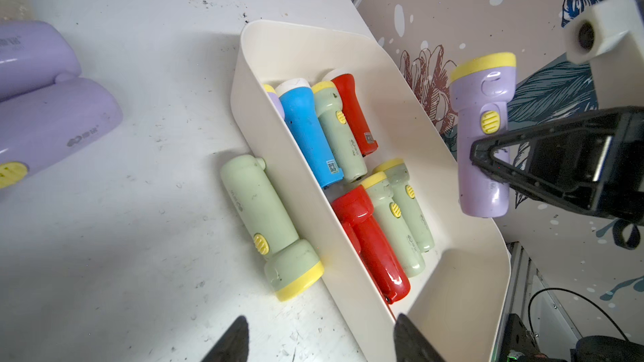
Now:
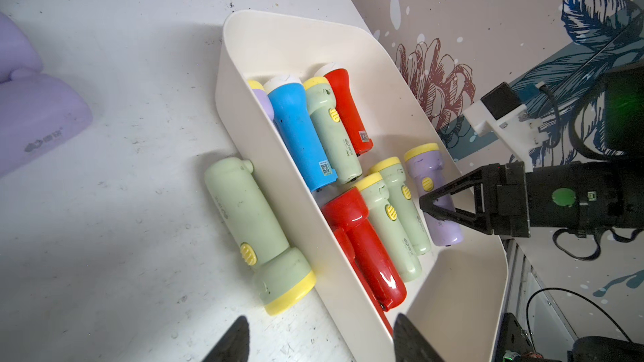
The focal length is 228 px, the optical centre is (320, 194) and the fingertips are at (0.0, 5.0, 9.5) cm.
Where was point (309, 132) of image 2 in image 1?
[317, 133]
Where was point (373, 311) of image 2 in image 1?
[378, 298]
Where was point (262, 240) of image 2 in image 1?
[274, 231]
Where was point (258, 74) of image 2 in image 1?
[270, 79]
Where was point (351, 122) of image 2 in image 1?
[357, 124]
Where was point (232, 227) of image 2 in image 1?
[246, 219]
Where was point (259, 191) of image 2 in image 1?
[271, 187]
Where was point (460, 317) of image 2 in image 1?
[463, 313]
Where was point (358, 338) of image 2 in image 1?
[364, 327]
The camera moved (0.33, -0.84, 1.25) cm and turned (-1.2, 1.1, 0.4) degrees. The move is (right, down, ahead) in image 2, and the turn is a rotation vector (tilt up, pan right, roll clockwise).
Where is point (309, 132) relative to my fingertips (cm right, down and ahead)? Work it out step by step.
Match in image 1: (317, 133)
Lens distortion: small
Corrected for the turn = (317, 133) rotated by (1.2, -1.1, -0.4) degrees = (312, 128)
Parallax in y = 128 - 132 = -4 px, too small to triangulate
Depth by eye ≈ 24.4 cm
Right of the camera ≈ -1.2 cm
Down from the camera ≈ -6.3 cm
Offset = (right, down, depth) - fingertips = (-1.2, -6.3, 24.4) - (0.0, 5.0, 9.5) = (-1.2, -11.3, 14.9) cm
Between the fingers? no
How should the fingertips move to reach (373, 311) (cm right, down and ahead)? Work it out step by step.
Match in image 1: (378, 298)
Lens distortion: small
Corrected for the turn = (378, 298) rotated by (1.2, -1.1, -0.4) degrees = (374, 291)
Parallax in y = 291 - 311 = -20 px
Pixels from centre = 291 - 194 = 97 px
Depth = (focal length × move down - pixels from centre × move ahead) / parallax = (228 × (-0.84) - 97 × 1.25) / (-20) = (-191.52 - 121.25) / (-20) = -312.77 / (-20) = 15.6 cm
Right of the camera ≈ 3.7 cm
Down from the camera ≈ 7.6 cm
Offset = (right, down, depth) - fingertips = (3.7, 7.6, 15.6) - (0.0, 5.0, 9.5) = (3.7, 2.6, 6.1) cm
Between the fingers? no
